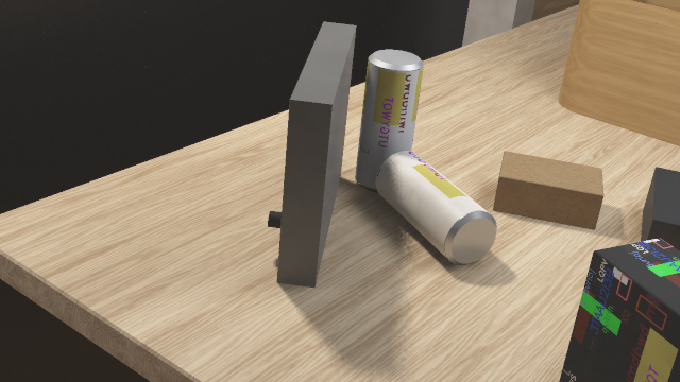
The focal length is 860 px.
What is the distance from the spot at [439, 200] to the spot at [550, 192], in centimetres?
13.7
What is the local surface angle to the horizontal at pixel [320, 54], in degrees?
0
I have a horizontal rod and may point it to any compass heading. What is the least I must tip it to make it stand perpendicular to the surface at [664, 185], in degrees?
90
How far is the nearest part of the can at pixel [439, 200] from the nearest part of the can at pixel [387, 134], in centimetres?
0.6
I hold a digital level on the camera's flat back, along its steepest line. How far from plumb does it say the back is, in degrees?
27
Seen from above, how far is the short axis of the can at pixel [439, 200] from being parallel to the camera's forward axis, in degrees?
64
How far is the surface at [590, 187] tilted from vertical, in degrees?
89
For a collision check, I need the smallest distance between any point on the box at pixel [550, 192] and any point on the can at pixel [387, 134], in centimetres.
8.9
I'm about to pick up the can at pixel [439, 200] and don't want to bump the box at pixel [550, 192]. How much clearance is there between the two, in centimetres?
5.6
